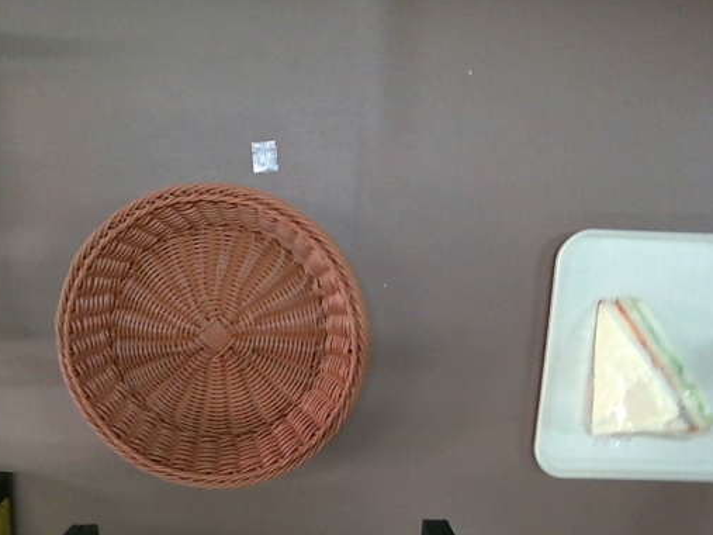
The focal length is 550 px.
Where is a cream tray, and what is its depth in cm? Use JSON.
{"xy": [688, 266], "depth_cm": 56.1}
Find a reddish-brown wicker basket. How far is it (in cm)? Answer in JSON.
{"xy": [211, 334], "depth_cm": 55.8}
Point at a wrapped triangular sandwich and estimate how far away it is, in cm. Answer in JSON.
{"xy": [647, 372], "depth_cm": 57.8}
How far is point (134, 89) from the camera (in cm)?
53.3
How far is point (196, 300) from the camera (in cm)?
55.3
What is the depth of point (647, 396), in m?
0.584
